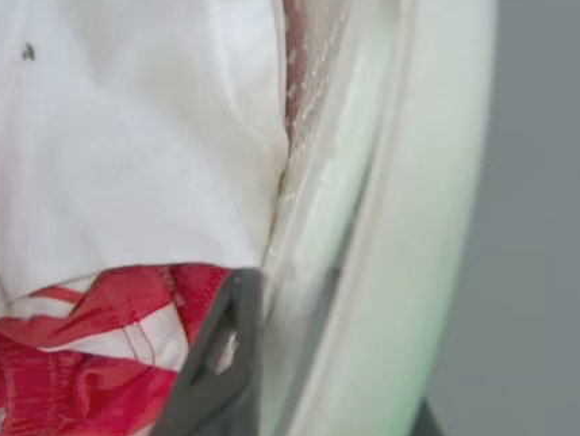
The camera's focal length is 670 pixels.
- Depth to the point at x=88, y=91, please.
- about 7.0 in
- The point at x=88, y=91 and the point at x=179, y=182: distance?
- about 1.3 in
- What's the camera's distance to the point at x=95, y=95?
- about 7.0 in
